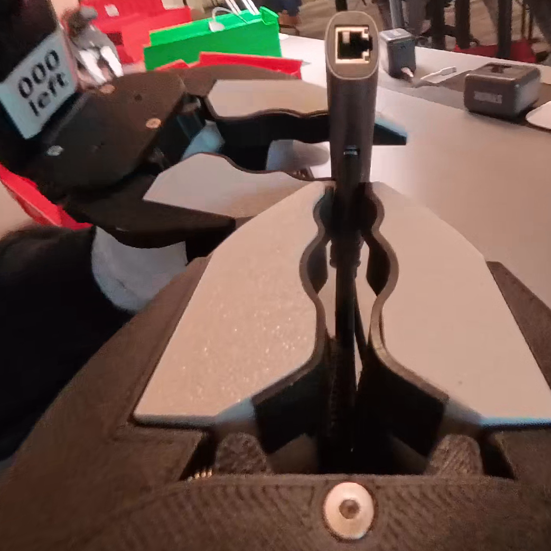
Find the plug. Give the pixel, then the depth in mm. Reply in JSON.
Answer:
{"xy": [346, 237], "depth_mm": 134}

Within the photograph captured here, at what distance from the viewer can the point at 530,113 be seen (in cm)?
43.4

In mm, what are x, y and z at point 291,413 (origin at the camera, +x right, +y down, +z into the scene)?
(4, 22, 75)

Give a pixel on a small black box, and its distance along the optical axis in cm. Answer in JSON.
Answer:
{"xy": [501, 89], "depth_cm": 43.1}

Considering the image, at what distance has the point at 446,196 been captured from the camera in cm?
36.7

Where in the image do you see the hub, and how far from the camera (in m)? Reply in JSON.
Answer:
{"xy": [349, 105], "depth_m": 0.107}

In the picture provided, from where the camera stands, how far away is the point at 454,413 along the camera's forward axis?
0.064 metres

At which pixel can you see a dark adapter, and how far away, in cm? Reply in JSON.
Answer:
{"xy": [399, 50], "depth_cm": 61.7}

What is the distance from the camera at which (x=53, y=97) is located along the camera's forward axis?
0.631 feet

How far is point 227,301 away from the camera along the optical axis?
0.289 ft

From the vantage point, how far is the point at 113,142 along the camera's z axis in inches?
7.29

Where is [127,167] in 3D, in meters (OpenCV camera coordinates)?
(-0.055, -0.044, 0.175)

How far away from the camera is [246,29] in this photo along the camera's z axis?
2.707ft

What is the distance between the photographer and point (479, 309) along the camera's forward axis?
7.9 cm
